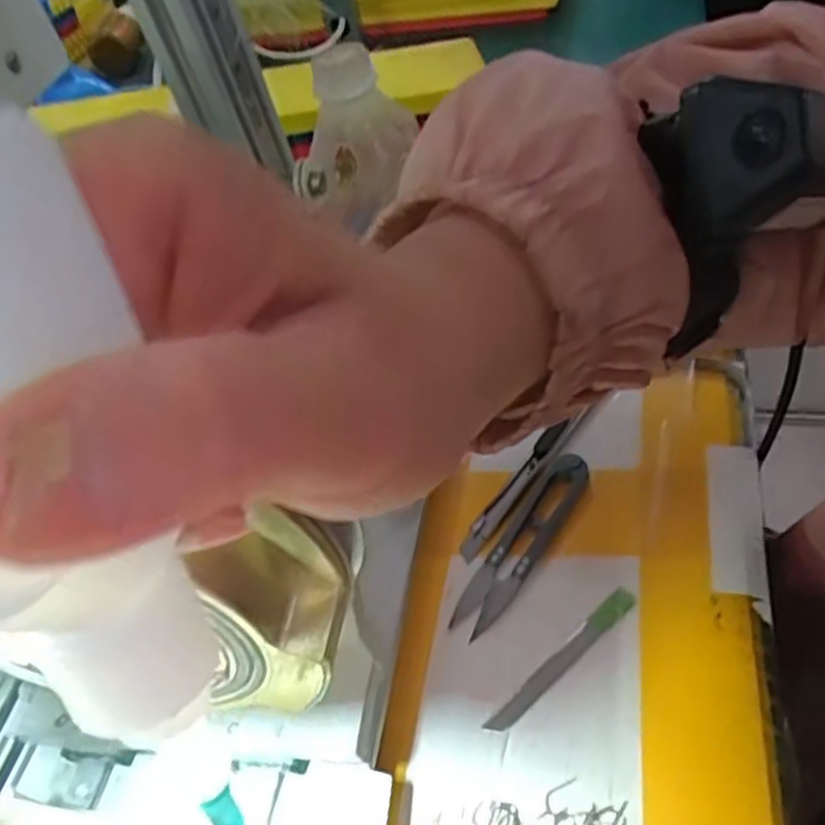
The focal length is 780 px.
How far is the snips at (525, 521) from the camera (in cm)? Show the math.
Opposite edges: (583, 460), (469, 643)
True size across the view ≈ 9.9 cm
Size in pixels = √((583 - 469)² + (643 - 460)²) = 216 px
Distance = focal length × true size / size in pixels = 780 × 9.9 / 216 = 35.8 cm
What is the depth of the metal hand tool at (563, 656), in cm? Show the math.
Opposite edges: (491, 731), (631, 592)
True size across the view ≈ 8.2 cm
Size in pixels = √((631 - 491)² + (731 - 592)²) = 197 px
Distance = focal length × true size / size in pixels = 780 × 8.2 / 197 = 32.5 cm
